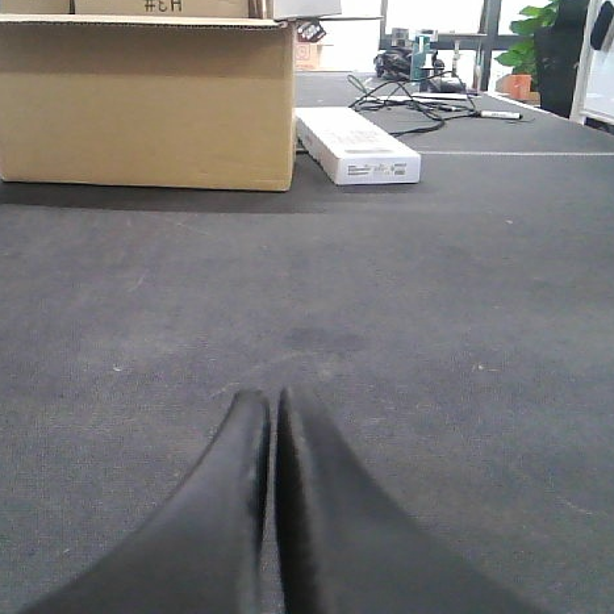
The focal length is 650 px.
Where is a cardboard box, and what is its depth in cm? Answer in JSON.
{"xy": [103, 100], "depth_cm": 95.9}
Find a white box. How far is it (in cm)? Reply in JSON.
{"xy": [354, 150], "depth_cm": 108.9}
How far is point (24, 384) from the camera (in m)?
0.477
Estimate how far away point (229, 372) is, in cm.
49.5
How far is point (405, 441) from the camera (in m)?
0.417
